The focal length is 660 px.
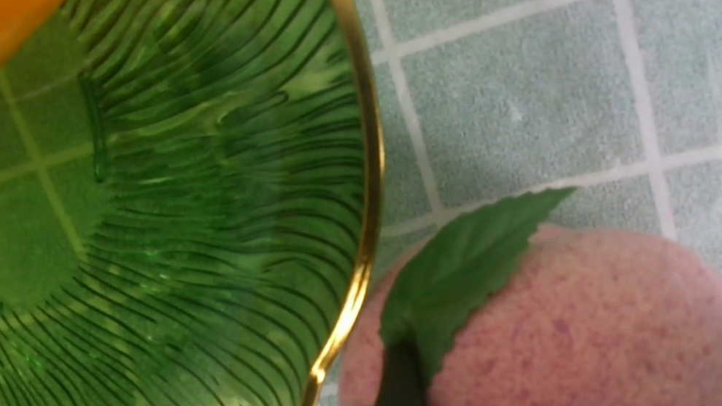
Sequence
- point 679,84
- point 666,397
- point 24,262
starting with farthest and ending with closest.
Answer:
1. point 24,262
2. point 679,84
3. point 666,397

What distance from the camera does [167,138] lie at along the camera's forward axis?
16.4 centimetres

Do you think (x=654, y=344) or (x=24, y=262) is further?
(x=24, y=262)

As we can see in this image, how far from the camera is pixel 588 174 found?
6.01 inches

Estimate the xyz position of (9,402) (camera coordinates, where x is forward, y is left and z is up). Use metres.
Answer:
(0.193, 0.106, -0.060)

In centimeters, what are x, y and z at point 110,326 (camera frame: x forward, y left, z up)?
(18.2, 7.0, -3.5)

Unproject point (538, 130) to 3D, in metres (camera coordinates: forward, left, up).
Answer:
(0.152, -0.040, 0.016)

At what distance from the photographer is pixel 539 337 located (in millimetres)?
98

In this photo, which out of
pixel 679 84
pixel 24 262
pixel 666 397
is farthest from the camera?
pixel 24 262

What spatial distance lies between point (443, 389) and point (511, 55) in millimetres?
82

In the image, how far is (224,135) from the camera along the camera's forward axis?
160mm

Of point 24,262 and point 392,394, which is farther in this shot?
point 24,262

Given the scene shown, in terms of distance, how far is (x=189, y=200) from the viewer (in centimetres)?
16.7

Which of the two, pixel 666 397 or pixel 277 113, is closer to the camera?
pixel 666 397

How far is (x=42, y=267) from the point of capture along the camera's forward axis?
0.181m

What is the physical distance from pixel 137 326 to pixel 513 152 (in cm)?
11.0

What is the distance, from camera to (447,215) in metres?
0.160

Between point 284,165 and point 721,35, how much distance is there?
0.097 meters

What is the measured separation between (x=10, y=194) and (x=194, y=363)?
0.220 ft

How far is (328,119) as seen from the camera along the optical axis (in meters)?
0.145

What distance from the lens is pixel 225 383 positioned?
0.562 ft

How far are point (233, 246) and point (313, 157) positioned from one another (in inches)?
1.36

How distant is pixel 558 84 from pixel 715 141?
0.035 meters
